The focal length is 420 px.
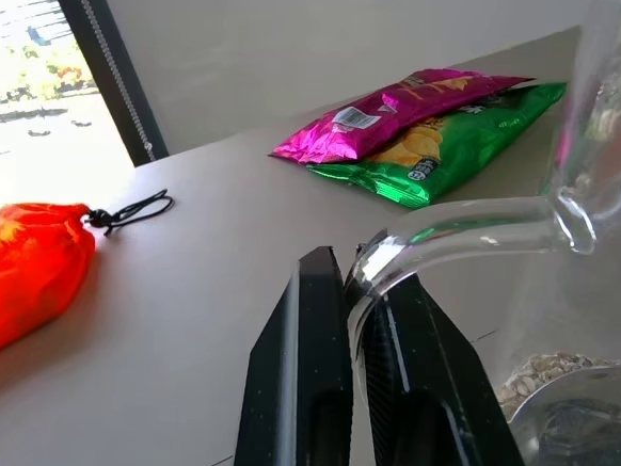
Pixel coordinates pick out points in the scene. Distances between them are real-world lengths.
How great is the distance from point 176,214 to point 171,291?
11.5 centimetres

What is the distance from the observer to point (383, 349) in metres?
0.07

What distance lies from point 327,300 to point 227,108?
60.5 cm

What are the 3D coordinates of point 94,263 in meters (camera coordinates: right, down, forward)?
(-0.173, 0.025, 0.335)

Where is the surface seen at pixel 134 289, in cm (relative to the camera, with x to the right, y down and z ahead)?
(-12.3, 4.0, 29.3)

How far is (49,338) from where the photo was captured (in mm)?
265

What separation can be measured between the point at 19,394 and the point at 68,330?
0.05m

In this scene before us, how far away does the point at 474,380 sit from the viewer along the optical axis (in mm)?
62

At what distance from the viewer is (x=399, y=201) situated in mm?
305

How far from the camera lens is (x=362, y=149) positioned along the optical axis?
328mm

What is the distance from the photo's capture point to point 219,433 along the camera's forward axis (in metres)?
0.18

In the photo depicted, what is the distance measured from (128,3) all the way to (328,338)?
0.61 meters

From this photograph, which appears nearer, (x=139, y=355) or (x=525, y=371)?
(x=525, y=371)

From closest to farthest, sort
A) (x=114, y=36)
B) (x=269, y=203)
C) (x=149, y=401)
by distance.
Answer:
(x=149, y=401), (x=269, y=203), (x=114, y=36)

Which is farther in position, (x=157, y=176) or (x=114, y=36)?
(x=114, y=36)

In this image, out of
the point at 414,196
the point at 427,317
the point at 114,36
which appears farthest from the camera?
the point at 114,36

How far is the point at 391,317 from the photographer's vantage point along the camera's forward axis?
0.227 ft

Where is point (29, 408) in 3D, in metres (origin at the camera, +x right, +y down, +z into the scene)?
(-0.148, 0.093, 0.219)

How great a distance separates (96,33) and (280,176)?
0.36 metres

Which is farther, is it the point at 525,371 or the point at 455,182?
the point at 455,182

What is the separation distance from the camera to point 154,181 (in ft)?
1.49

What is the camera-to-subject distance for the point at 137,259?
0.33 meters

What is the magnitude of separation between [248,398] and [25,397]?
231 millimetres
